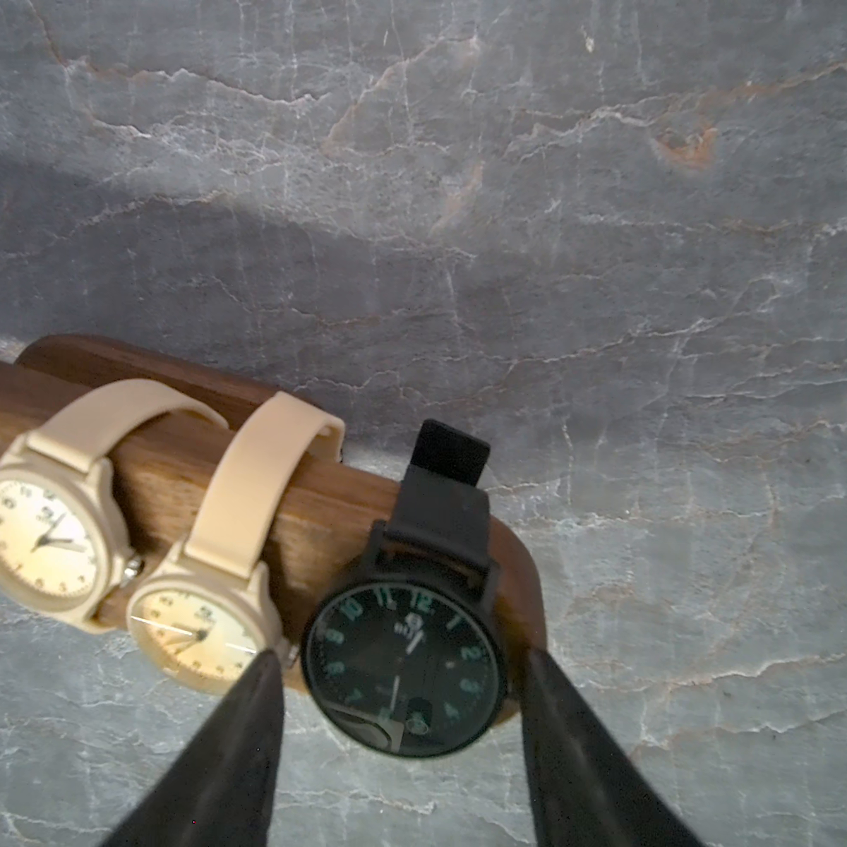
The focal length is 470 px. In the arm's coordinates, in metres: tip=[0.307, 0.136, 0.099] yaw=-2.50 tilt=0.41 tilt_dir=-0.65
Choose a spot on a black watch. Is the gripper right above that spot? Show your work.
Black watch: at (407, 660)
Where the gripper would land: (400, 682)
Offset right in the image ≈ 0.002 m
Offset up in the image ≈ 0.007 m
Image right, in the arm's axes = (cos(yaw), sin(yaw)) = (cos(-2.50), sin(-2.50)) = (-0.801, -0.598)
Image up, in the arm's axes = (-sin(yaw), cos(yaw)) = (0.598, -0.801)
Move = offset right · image right + offset up · image up = 0.002 · (-0.801, -0.598) + 0.007 · (0.598, -0.801) = (0.003, -0.007) m
Target = tip + move = (0.307, 0.136) + (0.003, -0.007) = (0.310, 0.129) m
Distance to move = √(0.003² + (-0.007)²) = 0.008 m
Lined up (within 0.02 m)? 0.008 < 0.02, so yes
